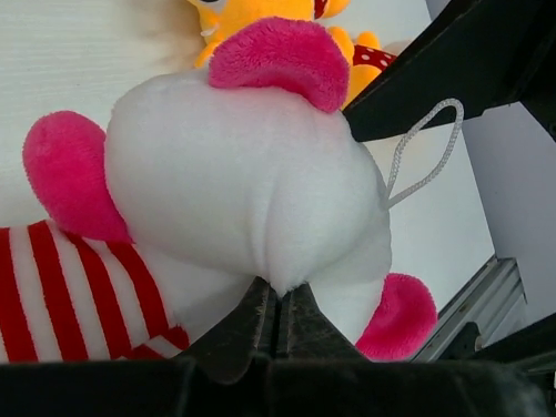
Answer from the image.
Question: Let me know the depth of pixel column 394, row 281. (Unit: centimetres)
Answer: Approximately 17cm.

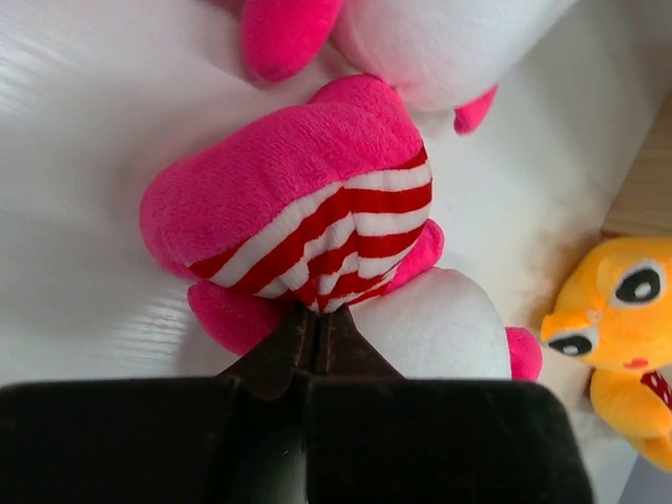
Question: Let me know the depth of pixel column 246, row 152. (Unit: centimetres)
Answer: Approximately 11cm.

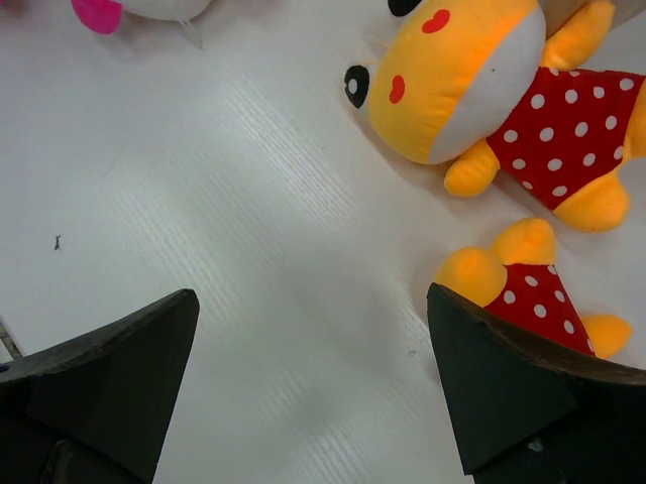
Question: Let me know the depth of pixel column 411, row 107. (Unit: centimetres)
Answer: Approximately 23cm.

